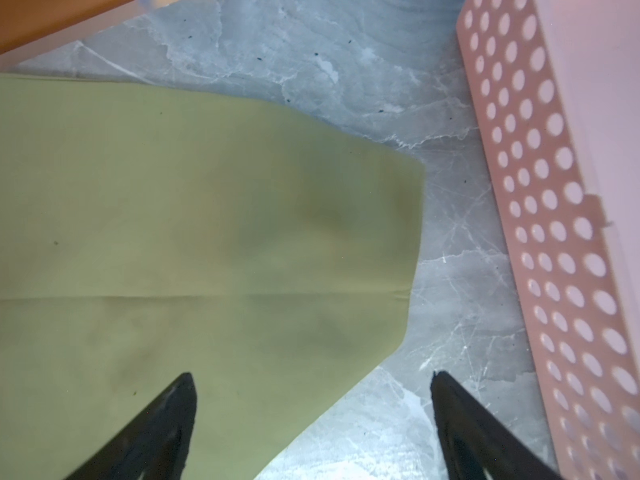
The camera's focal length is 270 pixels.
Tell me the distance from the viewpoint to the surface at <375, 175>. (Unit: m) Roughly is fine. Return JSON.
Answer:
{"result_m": 0.20}
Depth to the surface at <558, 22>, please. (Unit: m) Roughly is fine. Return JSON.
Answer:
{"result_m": 0.18}
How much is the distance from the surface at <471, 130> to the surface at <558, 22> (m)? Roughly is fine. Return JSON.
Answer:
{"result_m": 0.09}
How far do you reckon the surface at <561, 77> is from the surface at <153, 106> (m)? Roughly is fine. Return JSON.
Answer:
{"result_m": 0.27}
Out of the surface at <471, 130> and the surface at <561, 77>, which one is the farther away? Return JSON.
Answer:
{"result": "surface at <471, 130>"}
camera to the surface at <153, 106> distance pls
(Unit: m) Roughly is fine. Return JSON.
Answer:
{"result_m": 0.22}
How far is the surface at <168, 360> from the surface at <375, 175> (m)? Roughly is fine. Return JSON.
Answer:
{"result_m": 0.21}
